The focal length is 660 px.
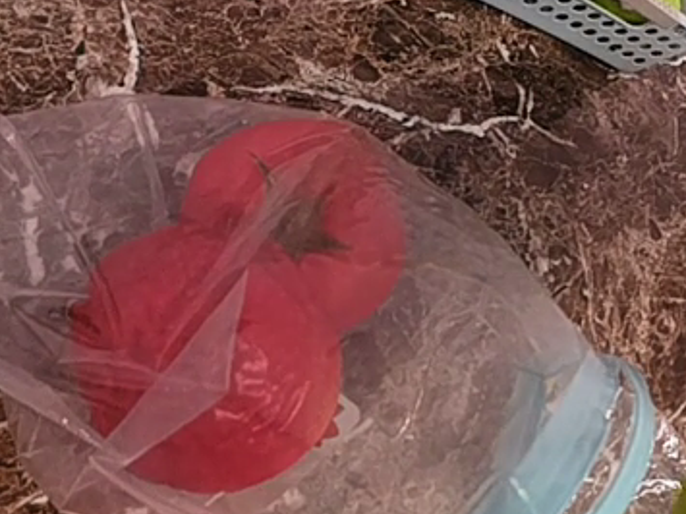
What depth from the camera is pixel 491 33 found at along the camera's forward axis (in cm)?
38.9

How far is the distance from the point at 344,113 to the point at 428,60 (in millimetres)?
71

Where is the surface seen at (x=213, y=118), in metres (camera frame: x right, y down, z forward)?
(-0.054, -0.057, 0.270)

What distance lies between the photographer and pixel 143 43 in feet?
0.877

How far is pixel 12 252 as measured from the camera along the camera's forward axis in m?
0.220

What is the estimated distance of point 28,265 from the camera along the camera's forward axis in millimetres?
222

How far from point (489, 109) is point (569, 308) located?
12.4 cm

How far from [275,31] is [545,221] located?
0.186 metres

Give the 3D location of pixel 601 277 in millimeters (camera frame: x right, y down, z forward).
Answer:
(159, 11, 388)

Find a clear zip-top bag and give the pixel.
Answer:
(402,420)

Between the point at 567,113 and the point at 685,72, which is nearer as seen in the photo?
the point at 567,113

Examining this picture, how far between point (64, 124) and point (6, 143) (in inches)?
0.96

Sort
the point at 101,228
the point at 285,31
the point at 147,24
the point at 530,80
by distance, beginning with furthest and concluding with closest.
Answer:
the point at 530,80 > the point at 285,31 > the point at 147,24 > the point at 101,228

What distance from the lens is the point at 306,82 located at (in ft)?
1.006

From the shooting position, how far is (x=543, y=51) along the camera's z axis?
415 millimetres

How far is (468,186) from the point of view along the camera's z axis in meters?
0.345

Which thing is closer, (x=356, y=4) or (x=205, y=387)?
(x=205, y=387)

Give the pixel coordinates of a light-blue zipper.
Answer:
(545, 507)

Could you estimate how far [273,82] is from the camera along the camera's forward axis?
11.67 inches
